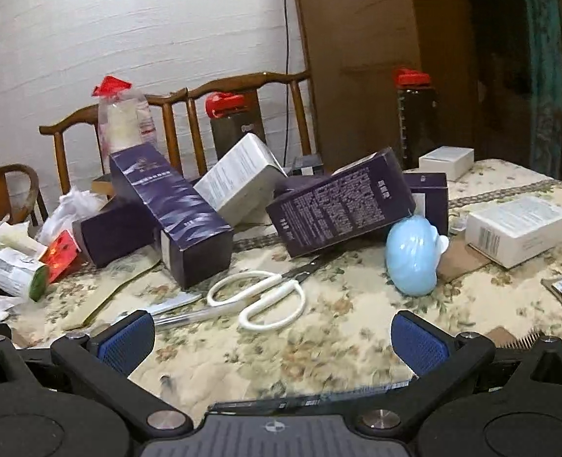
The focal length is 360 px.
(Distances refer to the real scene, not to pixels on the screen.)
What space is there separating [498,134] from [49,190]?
65.09 inches

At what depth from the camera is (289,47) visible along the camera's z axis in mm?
1403

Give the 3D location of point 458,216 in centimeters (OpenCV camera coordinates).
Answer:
(20.5, -1.3, 39.0)

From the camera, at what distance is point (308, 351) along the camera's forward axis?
0.242 metres

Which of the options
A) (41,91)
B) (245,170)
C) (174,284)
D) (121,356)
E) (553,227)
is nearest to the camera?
(121,356)

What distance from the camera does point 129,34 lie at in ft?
3.917

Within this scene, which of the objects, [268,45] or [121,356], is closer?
[121,356]

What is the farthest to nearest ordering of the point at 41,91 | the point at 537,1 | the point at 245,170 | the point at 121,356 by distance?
the point at 41,91 → the point at 537,1 → the point at 245,170 → the point at 121,356

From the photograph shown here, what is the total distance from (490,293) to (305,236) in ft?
0.580

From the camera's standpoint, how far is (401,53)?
78.2 cm

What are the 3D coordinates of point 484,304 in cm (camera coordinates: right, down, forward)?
(15.5, 5.8, 24.6)

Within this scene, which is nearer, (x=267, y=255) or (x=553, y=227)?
(x=553, y=227)

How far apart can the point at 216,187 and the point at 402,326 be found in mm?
324

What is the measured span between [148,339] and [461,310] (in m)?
0.224

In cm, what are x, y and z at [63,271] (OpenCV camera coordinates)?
(-28.0, 5.6, 41.4)

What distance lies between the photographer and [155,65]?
1271mm

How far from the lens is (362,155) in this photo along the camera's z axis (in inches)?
47.62

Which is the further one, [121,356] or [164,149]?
[164,149]

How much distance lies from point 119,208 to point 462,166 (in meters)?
0.493

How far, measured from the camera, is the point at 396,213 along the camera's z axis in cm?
30.5

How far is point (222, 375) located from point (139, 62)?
1357 millimetres

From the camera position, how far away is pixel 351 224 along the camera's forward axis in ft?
1.066

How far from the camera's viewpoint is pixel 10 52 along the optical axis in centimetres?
109.8
